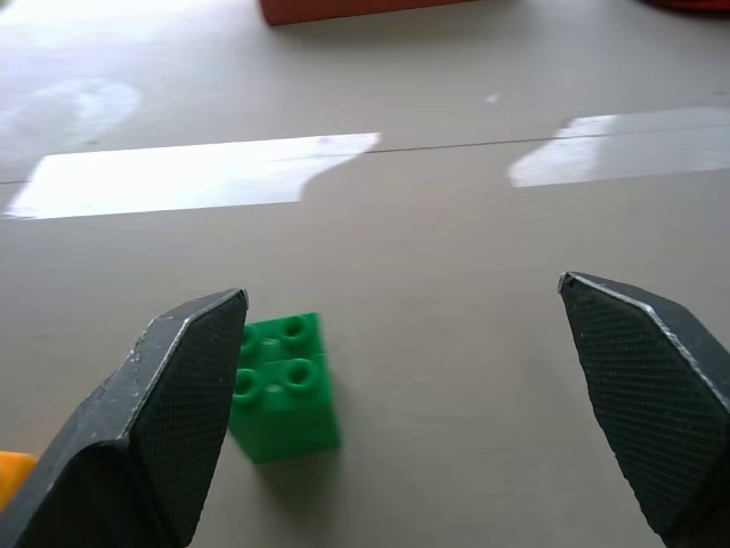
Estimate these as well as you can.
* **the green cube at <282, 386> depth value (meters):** 0.123
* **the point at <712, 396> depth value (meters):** 0.059
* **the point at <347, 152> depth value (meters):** 0.264
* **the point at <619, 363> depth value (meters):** 0.078
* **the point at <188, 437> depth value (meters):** 0.068
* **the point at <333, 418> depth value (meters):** 0.130
